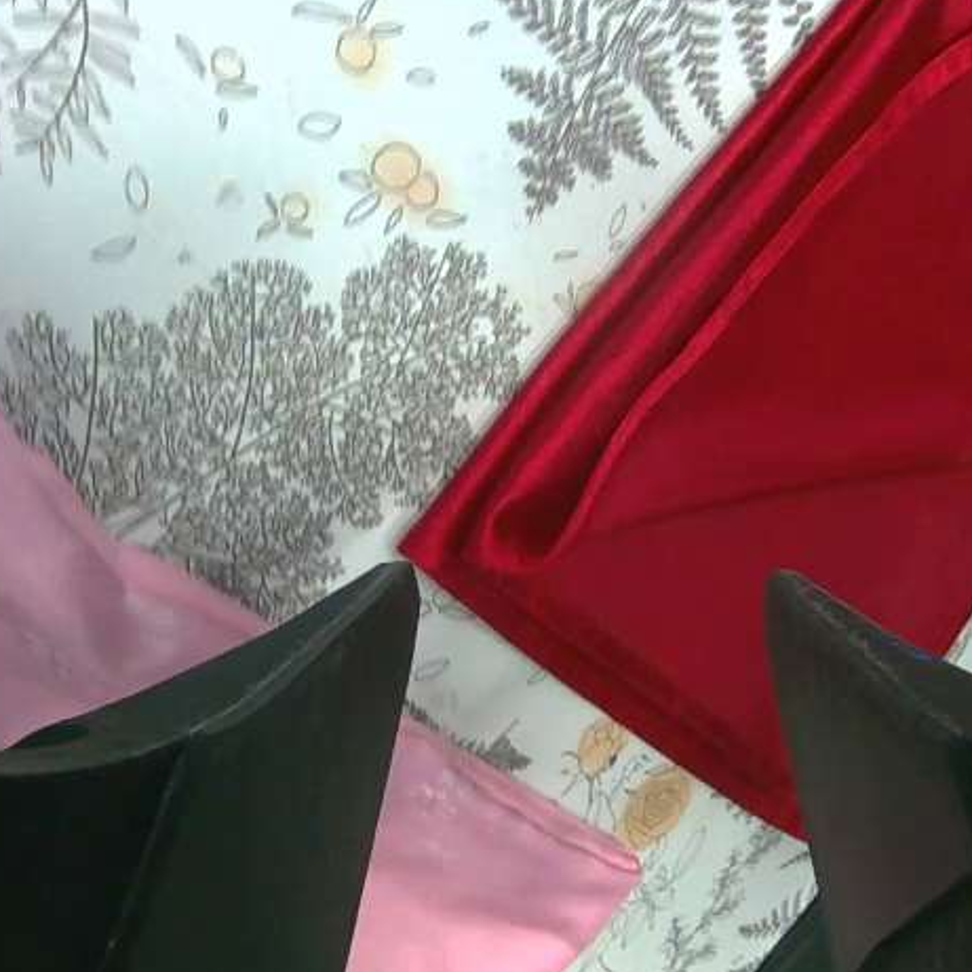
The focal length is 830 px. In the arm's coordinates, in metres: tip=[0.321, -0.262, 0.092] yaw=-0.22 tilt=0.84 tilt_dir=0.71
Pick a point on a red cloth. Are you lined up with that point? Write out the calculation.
Red cloth: at (844, 374)
Going straight down, the gripper lands at: (432, 501)
Offset right in the image ~ 0.145 m
Offset up in the image ~ 0.024 m
Image right, in the arm's axes = (cos(yaw), sin(yaw)) = (cos(-0.22), sin(-0.22)) = (0.976, -0.218)
Image up, in the arm's axes = (-sin(yaw), cos(yaw)) = (0.218, 0.976)
Move = offset right * image right + offset up * image up = 0.145 * (0.976, -0.218) + 0.024 * (0.218, 0.976) = (0.147, -0.008) m
New position = tip + move = (0.321, -0.262) + (0.147, -0.008) = (0.468, -0.270) m
Distance to move = sqrt(0.147**2 + (-0.008)**2) = 0.147 m
Lined up (within 0.02 m)? 0.147 >= 0.02, so no
